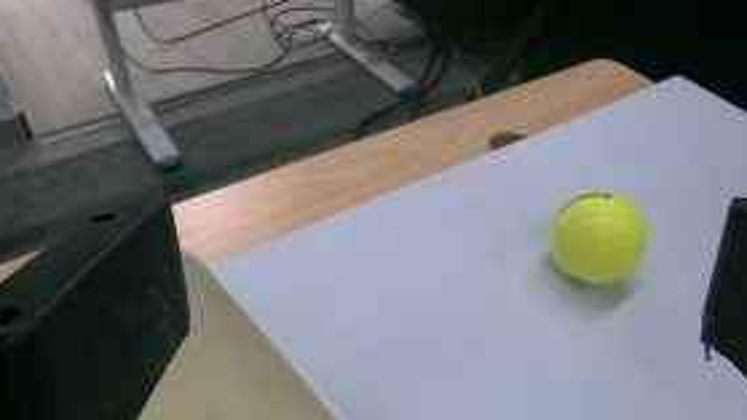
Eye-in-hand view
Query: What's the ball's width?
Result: ~0.064 m
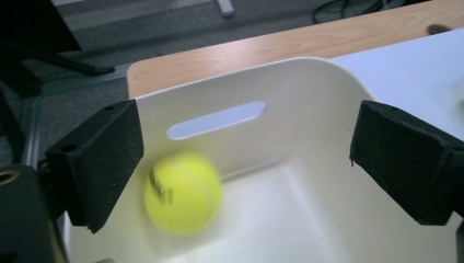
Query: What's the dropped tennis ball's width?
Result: ~0.071 m
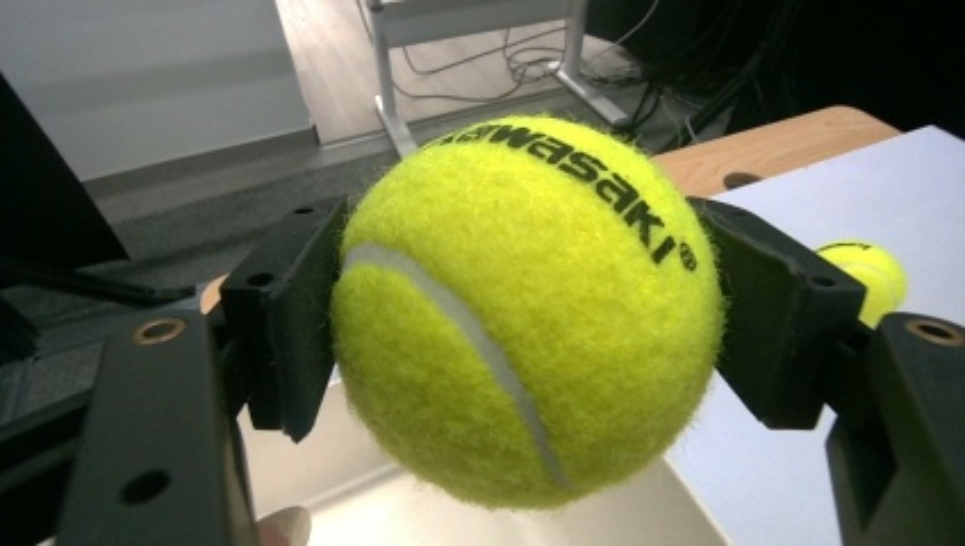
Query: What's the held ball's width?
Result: ~0.056 m
